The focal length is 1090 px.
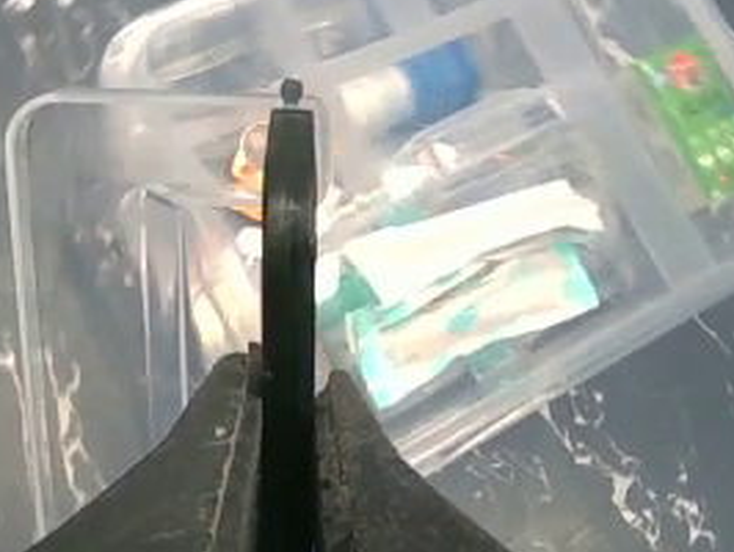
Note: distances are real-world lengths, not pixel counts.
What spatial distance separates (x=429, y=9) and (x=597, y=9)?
63 millimetres

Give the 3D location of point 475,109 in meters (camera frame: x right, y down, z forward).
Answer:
(0.035, -0.055, 0.356)

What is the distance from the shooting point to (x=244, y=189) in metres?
0.330

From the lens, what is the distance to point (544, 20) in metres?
0.370

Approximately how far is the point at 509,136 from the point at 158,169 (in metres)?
0.116

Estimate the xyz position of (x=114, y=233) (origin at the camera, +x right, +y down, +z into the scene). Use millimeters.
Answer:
(-103, -17, 434)

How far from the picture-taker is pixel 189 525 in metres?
0.088

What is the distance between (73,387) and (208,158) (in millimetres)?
133

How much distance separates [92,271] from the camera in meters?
0.427

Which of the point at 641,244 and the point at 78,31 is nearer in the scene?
the point at 641,244

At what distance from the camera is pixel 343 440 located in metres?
0.110

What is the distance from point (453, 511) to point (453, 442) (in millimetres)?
233

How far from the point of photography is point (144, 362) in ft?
1.392

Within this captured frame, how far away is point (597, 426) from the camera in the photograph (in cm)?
47.6

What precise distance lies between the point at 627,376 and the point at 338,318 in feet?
0.659

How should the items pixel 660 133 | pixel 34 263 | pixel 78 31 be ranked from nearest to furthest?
pixel 660 133
pixel 34 263
pixel 78 31

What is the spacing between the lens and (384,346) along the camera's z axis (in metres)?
0.336

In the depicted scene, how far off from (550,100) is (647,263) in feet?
0.207

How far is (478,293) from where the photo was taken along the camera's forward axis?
0.346 meters

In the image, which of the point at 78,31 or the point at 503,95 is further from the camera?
the point at 78,31

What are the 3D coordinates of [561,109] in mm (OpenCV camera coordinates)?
(65, -56, 365)

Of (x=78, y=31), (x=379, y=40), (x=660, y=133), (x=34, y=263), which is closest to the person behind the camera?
(x=379, y=40)
